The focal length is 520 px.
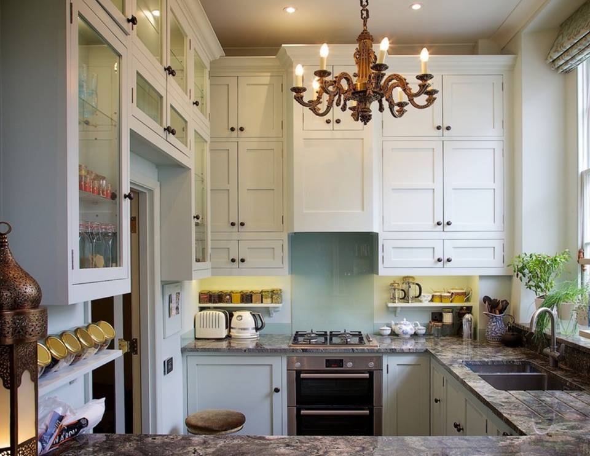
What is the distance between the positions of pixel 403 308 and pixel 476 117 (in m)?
1.58

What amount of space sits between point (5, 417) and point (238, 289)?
117 inches

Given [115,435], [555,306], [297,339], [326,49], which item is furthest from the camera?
[297,339]

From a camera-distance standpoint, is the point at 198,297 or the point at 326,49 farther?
the point at 198,297

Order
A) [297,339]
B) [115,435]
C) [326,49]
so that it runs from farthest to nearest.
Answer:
1. [297,339]
2. [326,49]
3. [115,435]

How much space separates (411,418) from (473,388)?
1.21m

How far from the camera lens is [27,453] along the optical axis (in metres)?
1.28

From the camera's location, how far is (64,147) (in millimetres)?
1531

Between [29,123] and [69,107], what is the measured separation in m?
0.13

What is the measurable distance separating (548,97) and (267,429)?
3044mm

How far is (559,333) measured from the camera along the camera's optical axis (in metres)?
3.20

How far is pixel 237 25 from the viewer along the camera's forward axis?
3760mm

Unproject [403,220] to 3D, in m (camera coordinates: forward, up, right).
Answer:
(3.83, 0.06, 0.80)

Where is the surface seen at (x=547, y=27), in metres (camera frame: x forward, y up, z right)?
(3.59, 1.38, 1.75)

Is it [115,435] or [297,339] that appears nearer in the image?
[115,435]

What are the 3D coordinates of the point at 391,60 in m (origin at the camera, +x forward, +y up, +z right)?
(3.79, 1.22, 0.70)

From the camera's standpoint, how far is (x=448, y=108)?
3.83 metres

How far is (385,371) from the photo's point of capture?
3596 mm

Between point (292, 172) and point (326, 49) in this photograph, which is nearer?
point (326, 49)

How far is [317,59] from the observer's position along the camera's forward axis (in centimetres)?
377

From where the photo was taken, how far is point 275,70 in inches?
154

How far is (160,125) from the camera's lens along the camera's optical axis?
248 centimetres

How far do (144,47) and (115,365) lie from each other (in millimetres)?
1679
